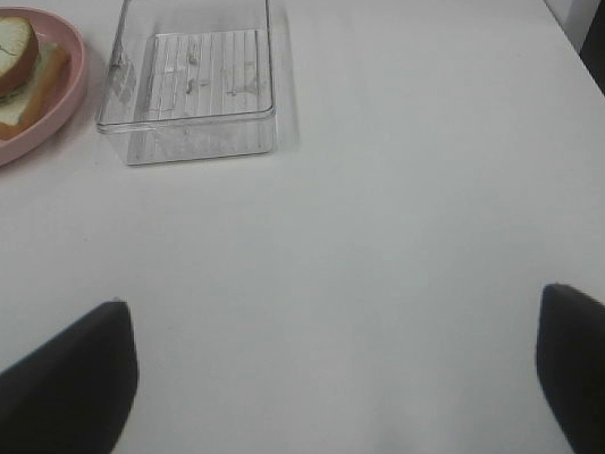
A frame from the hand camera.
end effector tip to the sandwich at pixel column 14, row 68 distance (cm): 45
